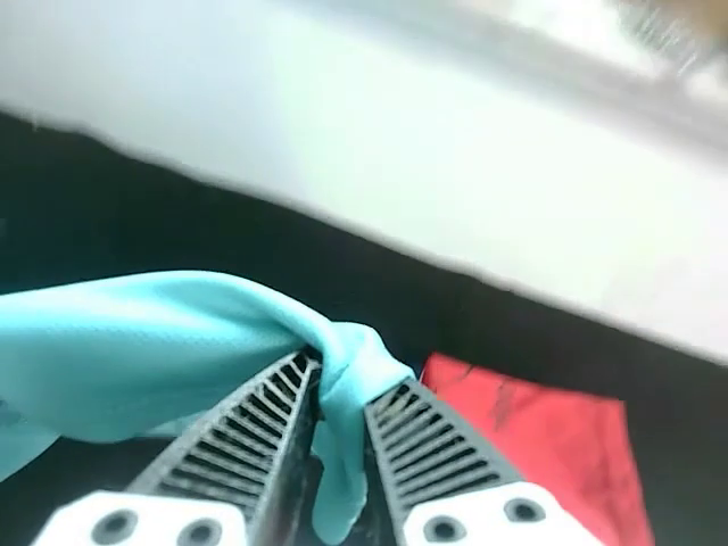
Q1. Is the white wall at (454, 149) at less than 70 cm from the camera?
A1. Yes

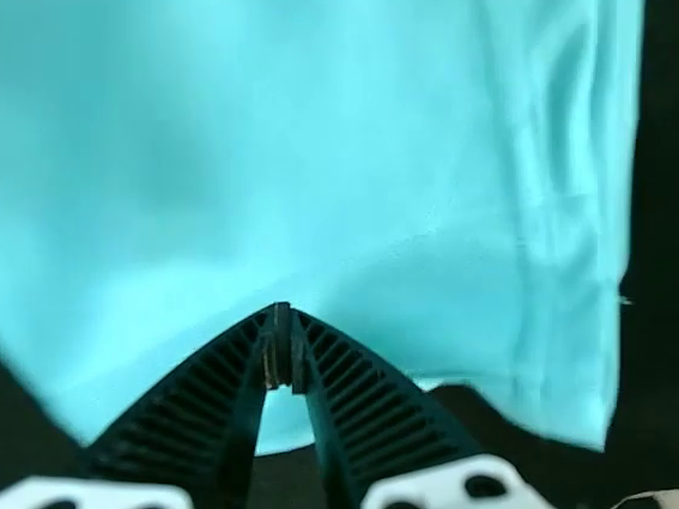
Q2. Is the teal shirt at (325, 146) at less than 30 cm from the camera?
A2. Yes

